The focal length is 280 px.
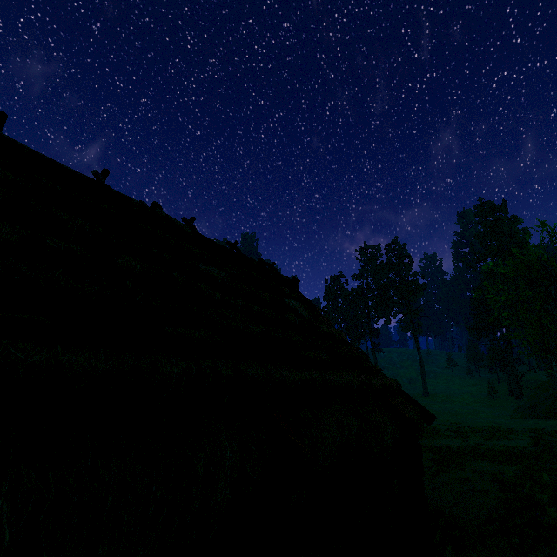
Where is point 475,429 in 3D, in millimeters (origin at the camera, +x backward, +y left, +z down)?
(-25953, -18370, 14071)

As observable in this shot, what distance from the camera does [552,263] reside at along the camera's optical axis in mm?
34562

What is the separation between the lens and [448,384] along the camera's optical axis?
70.9 meters

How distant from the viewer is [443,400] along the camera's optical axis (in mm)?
53969

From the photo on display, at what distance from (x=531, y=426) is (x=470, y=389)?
40.3m

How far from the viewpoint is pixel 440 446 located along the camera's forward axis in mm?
17969

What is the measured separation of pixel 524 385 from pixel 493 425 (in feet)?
150

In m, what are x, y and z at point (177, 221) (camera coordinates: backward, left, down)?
(-7.00, 2.55, -1.43)

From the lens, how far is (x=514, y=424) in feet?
101

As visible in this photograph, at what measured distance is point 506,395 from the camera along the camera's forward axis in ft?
188

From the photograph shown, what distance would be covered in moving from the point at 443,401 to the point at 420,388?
17614 mm

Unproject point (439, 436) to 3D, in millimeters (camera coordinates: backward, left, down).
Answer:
(-21453, -12436, 12168)

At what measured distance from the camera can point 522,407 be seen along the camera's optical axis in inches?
1399

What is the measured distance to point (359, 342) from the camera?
66.1 metres

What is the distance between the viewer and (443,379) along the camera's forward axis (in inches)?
2968
